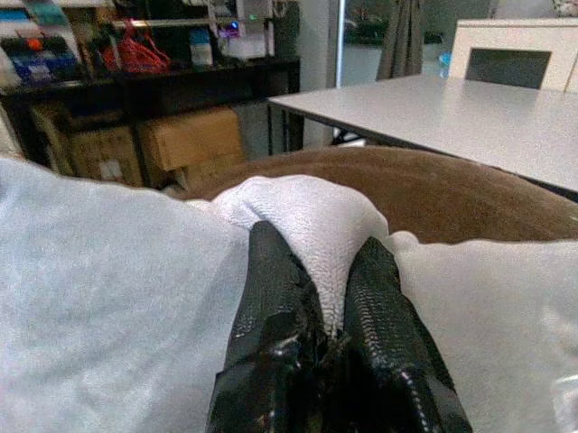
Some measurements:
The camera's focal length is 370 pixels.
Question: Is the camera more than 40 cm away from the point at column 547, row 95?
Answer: yes

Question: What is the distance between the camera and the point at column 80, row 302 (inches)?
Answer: 3.7 in

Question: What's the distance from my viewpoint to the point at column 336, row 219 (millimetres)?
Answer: 79 mm

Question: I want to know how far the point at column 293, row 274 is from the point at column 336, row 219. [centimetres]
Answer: 1.8 cm

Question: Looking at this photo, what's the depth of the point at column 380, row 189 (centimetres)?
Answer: 55.4 cm

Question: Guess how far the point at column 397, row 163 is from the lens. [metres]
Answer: 0.569 m

